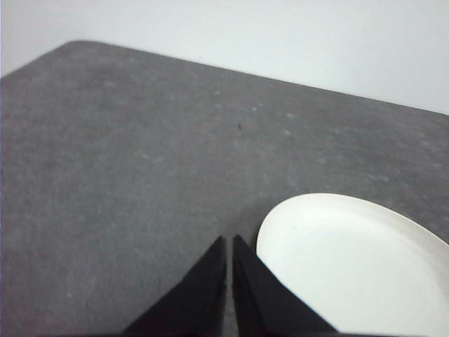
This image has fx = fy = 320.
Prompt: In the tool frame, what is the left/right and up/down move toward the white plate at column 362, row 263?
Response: right 120mm / down 112mm

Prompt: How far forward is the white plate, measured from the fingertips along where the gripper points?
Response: 138mm

